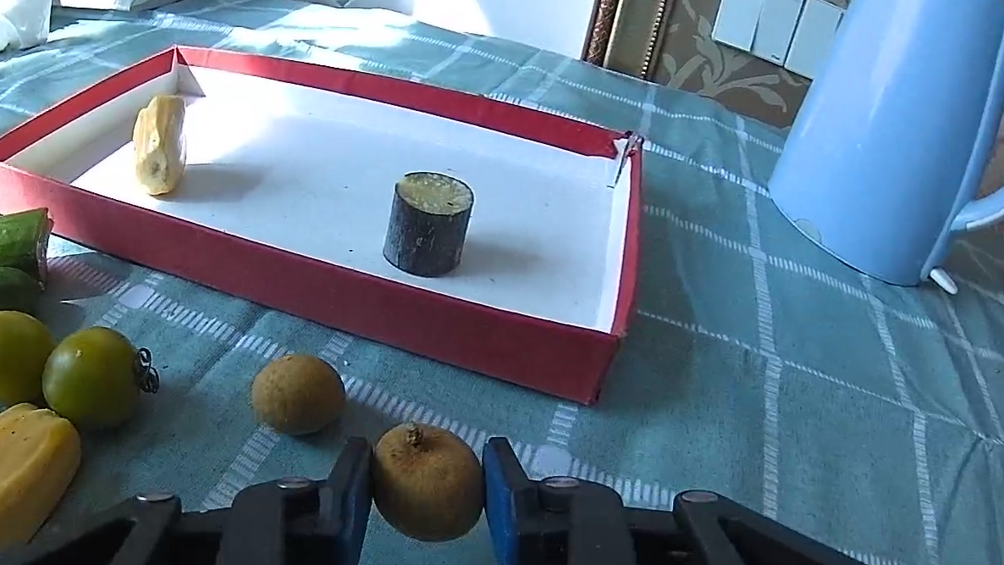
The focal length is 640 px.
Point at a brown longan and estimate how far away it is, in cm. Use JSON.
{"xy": [428, 484], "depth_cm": 12.6}
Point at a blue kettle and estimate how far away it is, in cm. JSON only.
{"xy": [915, 111], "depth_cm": 30.3}
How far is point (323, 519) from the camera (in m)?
0.10
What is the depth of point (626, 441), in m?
0.22
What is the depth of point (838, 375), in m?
0.27
